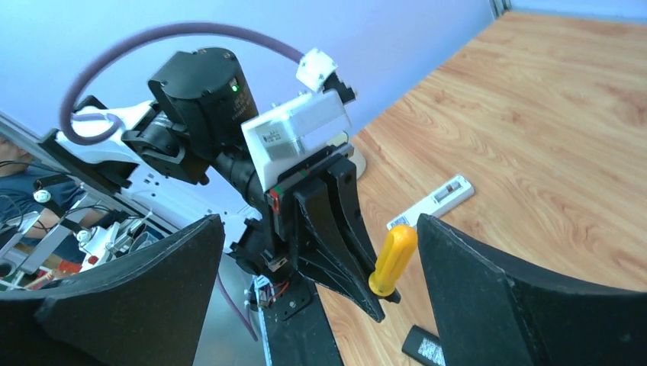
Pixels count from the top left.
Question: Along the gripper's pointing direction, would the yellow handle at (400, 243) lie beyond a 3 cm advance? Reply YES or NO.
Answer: NO

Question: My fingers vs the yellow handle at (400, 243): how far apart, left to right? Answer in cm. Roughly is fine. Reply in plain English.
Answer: It's 5 cm right.

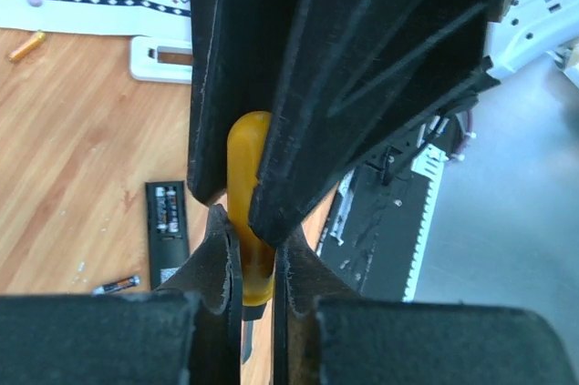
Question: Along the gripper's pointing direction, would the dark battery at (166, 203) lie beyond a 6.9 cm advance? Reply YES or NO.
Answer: YES

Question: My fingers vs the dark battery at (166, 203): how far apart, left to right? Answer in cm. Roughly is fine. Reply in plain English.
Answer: It's 10 cm left.

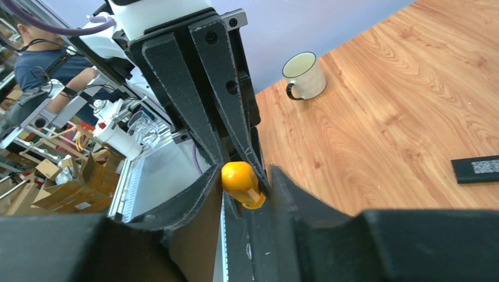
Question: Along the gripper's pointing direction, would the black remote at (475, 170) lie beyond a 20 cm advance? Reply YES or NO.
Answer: NO

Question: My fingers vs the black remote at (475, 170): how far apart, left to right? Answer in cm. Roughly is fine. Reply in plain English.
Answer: It's 33 cm right.

